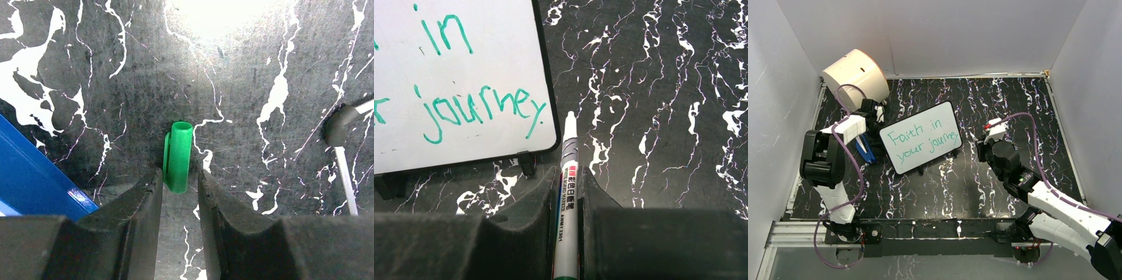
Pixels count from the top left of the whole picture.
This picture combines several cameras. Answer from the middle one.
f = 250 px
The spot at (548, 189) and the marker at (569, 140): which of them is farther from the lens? marker at (569, 140)
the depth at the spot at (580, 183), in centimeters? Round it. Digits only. 12
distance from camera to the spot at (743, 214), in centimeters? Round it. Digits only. 27
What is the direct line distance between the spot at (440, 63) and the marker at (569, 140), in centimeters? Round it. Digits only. 15
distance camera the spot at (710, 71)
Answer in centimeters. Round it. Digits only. 36
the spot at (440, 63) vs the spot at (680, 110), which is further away spot at (680, 110)
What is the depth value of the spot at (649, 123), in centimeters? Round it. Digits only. 33
